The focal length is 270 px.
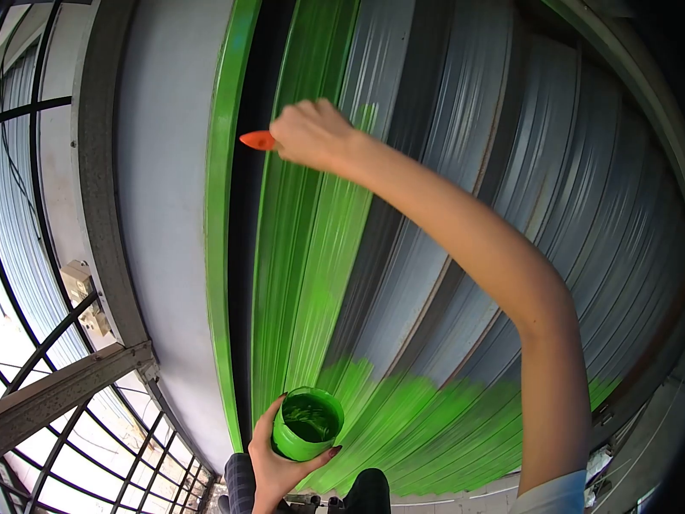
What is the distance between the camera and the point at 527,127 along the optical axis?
1.141ft

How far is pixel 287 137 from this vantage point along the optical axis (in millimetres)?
245

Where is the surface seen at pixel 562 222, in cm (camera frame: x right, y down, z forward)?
(47.9, -8.0, 41.9)

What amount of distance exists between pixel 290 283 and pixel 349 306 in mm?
129

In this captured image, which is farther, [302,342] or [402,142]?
[302,342]

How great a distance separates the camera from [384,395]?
2.231 ft

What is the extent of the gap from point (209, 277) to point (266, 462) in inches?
12.31

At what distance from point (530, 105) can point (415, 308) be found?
1.491ft

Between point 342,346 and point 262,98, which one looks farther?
point 342,346

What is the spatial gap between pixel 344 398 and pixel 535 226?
2.197 ft

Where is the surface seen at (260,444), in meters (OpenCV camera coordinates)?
(-0.091, 0.219, 0.241)

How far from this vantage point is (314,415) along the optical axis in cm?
33.5

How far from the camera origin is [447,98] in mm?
351

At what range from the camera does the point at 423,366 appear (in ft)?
2.018

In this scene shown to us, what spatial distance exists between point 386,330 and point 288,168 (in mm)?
379

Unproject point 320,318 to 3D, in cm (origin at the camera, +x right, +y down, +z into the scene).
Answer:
(-4.5, 12.5, 52.9)

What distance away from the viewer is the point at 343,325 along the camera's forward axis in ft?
1.695

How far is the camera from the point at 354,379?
0.649 metres

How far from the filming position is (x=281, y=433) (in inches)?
9.54

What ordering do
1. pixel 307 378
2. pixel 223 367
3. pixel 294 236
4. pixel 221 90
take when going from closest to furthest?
pixel 221 90
pixel 294 236
pixel 223 367
pixel 307 378

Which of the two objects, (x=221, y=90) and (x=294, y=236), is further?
(x=294, y=236)

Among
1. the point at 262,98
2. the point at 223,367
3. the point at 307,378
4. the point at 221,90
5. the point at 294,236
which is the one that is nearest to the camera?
the point at 221,90

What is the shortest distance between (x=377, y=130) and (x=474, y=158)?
0.157 metres
